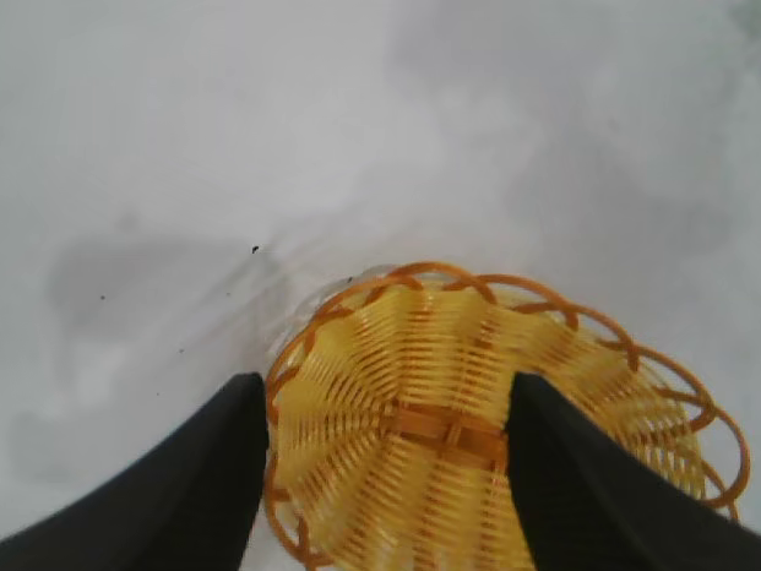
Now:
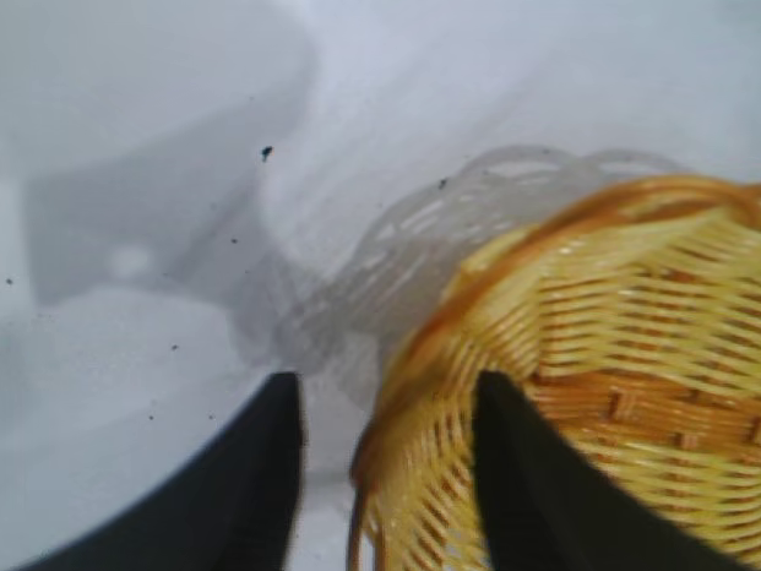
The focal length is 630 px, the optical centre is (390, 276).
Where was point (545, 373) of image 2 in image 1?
[399, 397]
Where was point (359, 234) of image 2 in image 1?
[299, 301]
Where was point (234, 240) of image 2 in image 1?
[229, 294]
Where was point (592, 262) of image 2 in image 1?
[423, 325]
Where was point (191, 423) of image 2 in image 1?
[182, 403]
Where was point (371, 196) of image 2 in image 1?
[309, 280]
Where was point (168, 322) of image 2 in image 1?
[183, 337]
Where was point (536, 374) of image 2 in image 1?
[394, 397]
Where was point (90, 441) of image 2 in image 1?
[121, 405]
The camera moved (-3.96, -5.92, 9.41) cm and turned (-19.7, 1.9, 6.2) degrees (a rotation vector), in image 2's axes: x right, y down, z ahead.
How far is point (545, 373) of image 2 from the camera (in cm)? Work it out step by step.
Same point in image 1: (399, 397)
Lens distortion: small
Without the rotation = (399, 397) rotated by (19.7, -1.9, -6.2) degrees = (379, 178)
Shift in y = 178 − 373 = -195 px
Pixels from centre = 178 − 276 = -98 px
Depth = (focal length × move down − pixels from centre × move ahead) ÷ shift = (630 × (-5.92) − (-98) × 9.41) ÷ (-195) = (-3729.6 − (-922.18)) ÷ (-195) = -2807.42 ÷ (-195) = 14.4 cm
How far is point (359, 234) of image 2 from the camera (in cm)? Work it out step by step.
Same point in image 1: (299, 301)
Lens distortion: small
Without the rotation = (299, 301) rotated by (19.7, -1.9, -6.2) degrees = (264, 90)
Shift in y = 90 − 234 = -144 px
Pixels from centre = 90 − 276 = -186 px
Depth = (focal length × move down − pixels from centre × move ahead) ÷ shift = (630 × (-5.92) − (-186) × 9.41) ÷ (-144) = (-3729.6 − (-1750.26)) ÷ (-144) = -1979.34 ÷ (-144) = 13.7 cm
